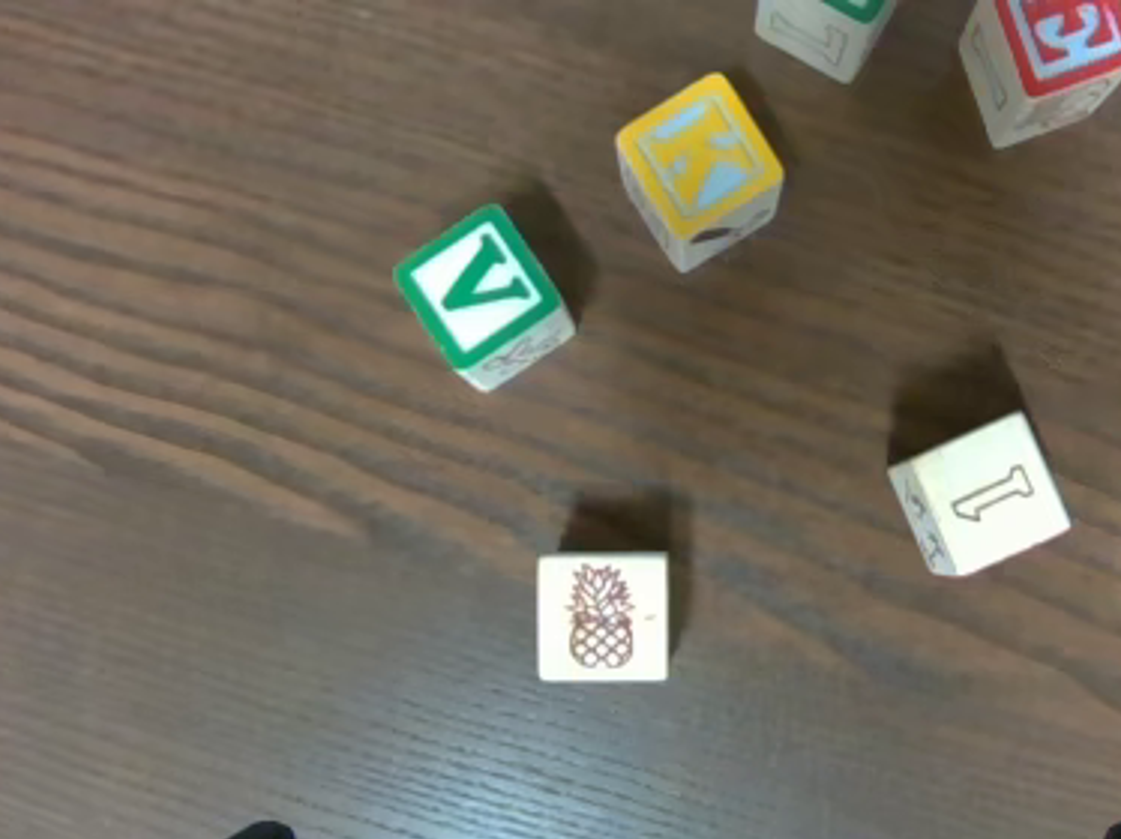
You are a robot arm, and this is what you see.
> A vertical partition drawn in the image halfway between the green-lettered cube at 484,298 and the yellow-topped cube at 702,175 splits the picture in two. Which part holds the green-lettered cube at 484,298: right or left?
left
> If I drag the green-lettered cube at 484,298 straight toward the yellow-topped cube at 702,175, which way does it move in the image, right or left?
right
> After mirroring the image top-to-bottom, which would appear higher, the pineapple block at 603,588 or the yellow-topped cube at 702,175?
the pineapple block
